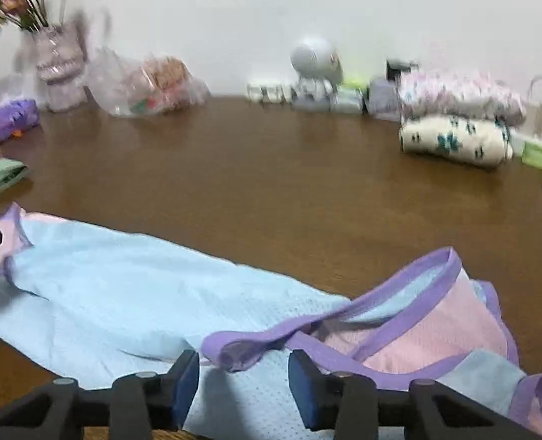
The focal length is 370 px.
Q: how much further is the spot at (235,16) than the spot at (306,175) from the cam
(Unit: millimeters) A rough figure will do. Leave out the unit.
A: 277
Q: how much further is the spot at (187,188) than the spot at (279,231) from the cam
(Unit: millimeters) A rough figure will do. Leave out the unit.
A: 78
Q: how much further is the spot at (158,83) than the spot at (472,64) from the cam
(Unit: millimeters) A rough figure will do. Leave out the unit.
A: 101
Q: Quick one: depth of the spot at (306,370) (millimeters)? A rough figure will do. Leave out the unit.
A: 105
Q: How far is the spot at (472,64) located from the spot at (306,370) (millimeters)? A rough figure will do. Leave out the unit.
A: 654
